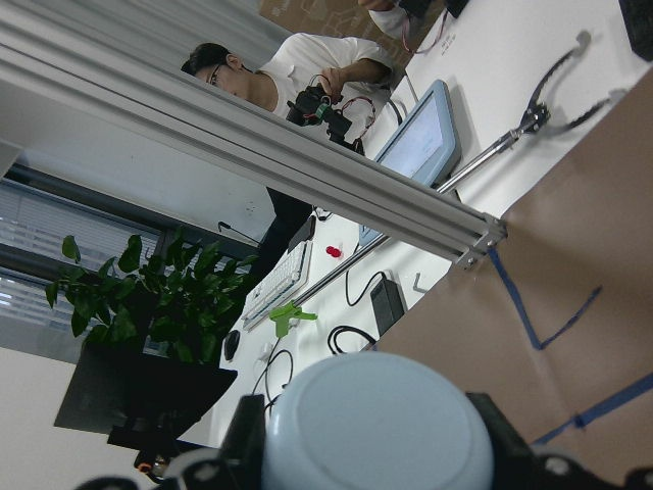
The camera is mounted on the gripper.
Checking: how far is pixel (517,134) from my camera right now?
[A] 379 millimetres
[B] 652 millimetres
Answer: [B]
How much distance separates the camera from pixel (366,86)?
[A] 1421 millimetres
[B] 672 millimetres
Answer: [A]
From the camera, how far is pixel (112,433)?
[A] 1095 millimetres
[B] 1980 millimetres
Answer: [A]
